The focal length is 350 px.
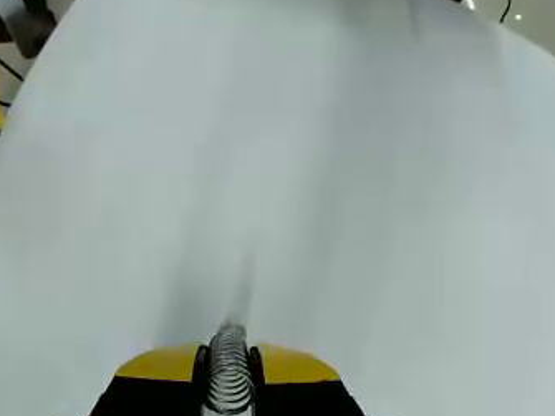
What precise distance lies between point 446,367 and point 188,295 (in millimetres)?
188

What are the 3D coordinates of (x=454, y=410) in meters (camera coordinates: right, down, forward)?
(0.137, 0.148, 0.205)

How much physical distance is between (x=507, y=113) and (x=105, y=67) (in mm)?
373

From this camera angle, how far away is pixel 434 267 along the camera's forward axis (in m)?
0.23

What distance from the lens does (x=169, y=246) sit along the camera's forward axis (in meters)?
0.21

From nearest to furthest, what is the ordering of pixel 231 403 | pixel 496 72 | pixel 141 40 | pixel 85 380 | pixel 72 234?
1. pixel 231 403
2. pixel 85 380
3. pixel 72 234
4. pixel 141 40
5. pixel 496 72

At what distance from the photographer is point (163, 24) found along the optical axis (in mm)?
261

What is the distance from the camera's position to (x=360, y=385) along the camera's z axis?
20.3 centimetres

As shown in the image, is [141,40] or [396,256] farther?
[141,40]

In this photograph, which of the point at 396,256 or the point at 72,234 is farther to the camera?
the point at 396,256

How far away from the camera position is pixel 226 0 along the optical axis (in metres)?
0.28

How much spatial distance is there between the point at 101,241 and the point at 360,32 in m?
0.27

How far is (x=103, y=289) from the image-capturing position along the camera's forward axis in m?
0.20

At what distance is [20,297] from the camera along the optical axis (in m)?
0.19

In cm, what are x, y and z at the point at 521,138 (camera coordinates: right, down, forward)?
(24.3, -6.3, 28.1)

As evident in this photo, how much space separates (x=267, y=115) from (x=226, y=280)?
11.9 cm

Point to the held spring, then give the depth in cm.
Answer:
(231,362), 10.6 cm

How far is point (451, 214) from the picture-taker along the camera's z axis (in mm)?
245
